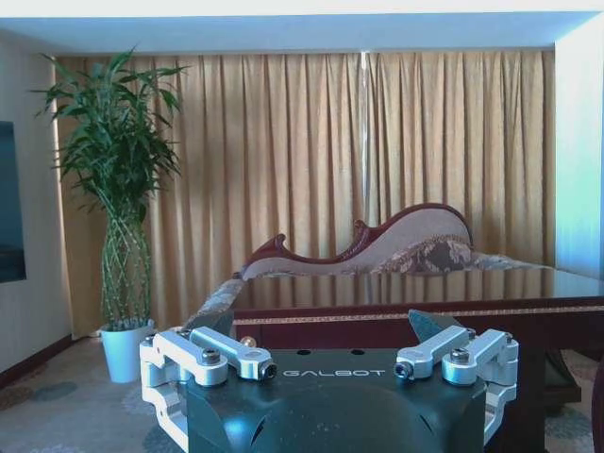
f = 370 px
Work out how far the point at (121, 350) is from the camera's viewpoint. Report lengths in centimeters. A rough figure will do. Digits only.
234
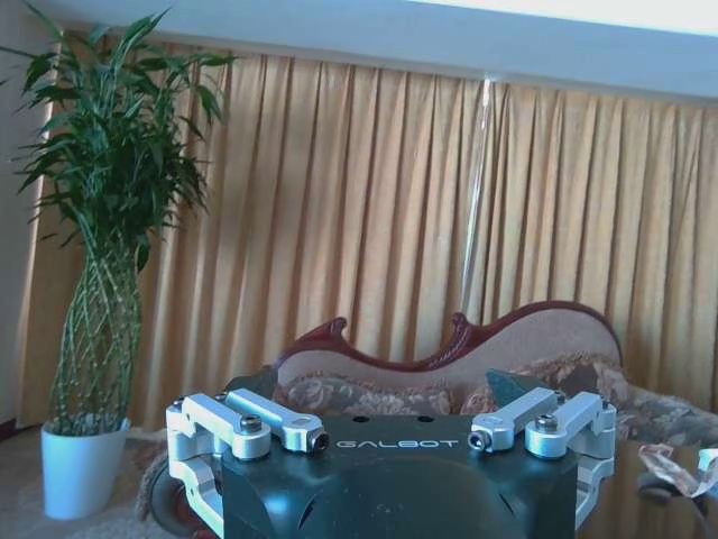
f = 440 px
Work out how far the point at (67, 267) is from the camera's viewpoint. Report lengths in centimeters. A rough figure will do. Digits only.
256
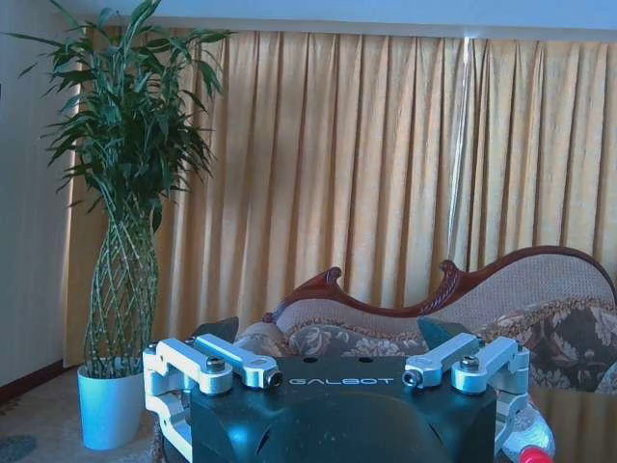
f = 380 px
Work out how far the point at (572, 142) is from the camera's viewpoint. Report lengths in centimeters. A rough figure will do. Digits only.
238
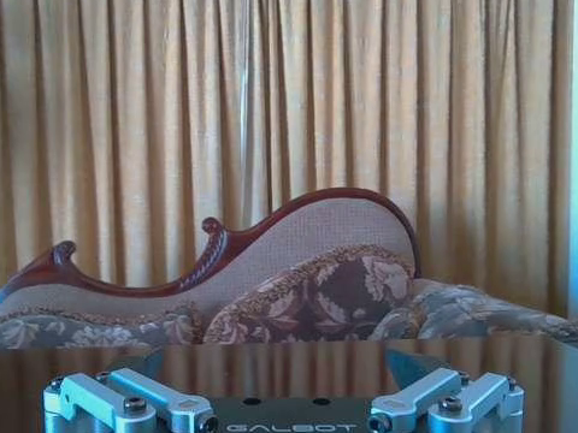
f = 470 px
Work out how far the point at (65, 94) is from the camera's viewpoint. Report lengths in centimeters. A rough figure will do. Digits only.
225
